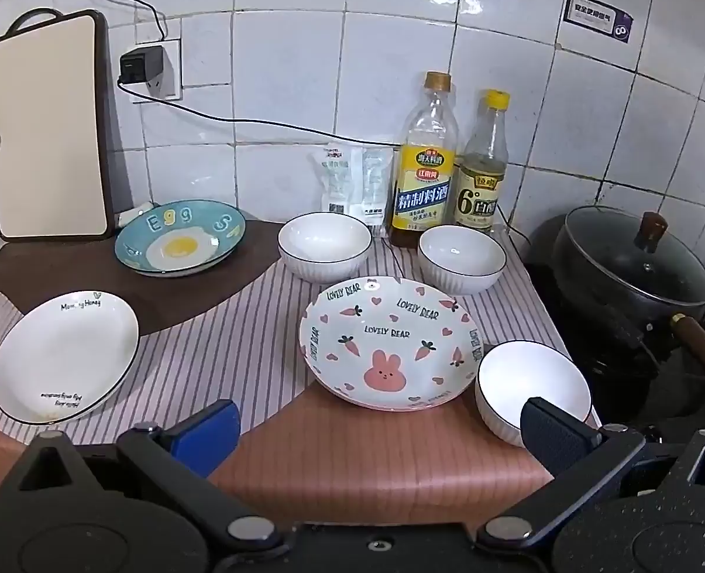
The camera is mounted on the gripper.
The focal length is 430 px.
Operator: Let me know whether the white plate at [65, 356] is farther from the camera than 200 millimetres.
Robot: Yes.
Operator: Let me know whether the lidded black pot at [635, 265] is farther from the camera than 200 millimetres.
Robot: Yes.
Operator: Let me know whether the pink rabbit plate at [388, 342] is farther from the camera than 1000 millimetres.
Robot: No.
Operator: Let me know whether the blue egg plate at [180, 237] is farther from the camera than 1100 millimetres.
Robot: No.
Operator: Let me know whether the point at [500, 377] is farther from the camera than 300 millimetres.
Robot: Yes.
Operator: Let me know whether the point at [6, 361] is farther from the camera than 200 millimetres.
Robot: Yes.
